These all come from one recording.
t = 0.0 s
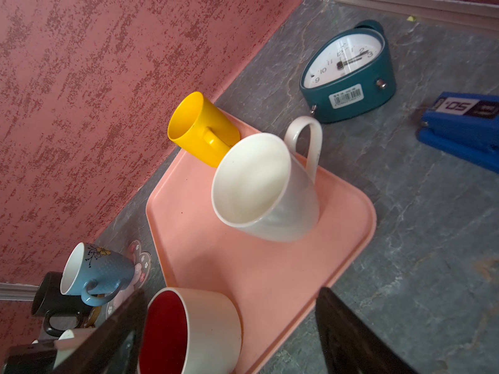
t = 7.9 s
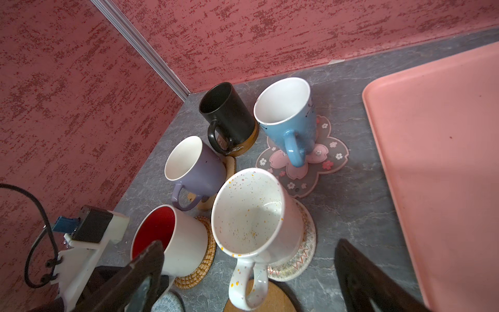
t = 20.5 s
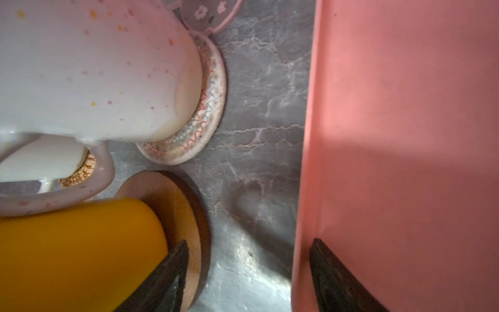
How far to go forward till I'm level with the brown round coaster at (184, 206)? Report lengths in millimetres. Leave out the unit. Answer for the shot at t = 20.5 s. 35
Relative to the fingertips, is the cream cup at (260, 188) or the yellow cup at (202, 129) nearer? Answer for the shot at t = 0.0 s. cream cup
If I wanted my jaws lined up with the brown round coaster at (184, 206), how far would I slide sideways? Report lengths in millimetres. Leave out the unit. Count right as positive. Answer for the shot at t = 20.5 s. -44
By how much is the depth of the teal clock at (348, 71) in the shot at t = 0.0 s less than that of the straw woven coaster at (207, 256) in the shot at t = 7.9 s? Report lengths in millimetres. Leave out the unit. 68
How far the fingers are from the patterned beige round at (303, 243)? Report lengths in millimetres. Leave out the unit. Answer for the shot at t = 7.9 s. 166
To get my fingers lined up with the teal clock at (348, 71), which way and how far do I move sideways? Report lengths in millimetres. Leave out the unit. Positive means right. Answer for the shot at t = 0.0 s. +126
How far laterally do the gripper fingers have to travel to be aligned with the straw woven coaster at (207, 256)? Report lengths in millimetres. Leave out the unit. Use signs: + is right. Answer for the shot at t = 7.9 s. -60
